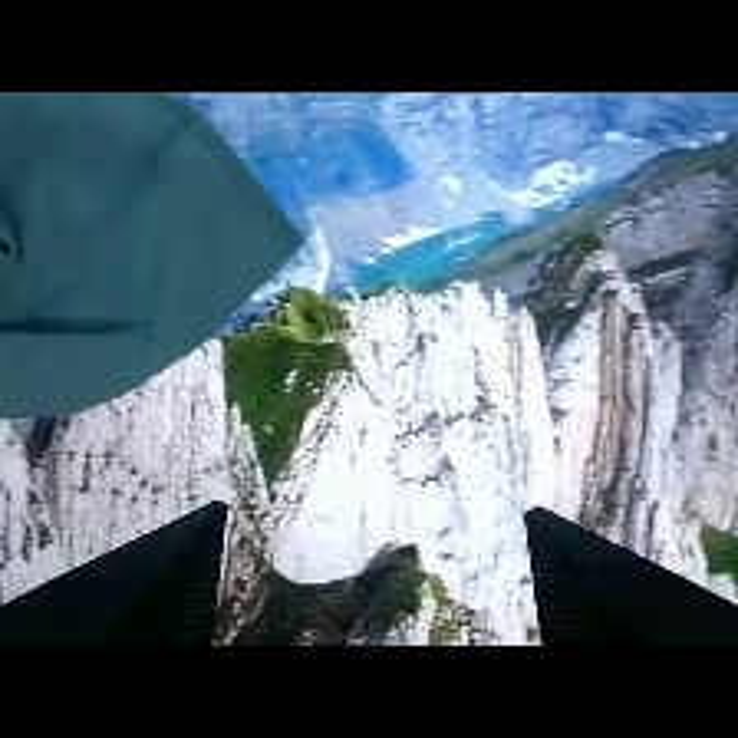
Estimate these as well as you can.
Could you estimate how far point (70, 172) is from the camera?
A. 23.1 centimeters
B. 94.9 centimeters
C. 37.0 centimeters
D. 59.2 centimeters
C
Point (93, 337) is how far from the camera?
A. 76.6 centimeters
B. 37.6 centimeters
B
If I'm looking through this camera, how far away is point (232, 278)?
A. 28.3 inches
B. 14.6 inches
B
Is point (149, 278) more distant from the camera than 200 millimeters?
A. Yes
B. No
A
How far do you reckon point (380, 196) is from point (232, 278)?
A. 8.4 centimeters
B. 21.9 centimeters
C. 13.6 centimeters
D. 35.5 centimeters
A
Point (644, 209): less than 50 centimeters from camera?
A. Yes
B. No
A
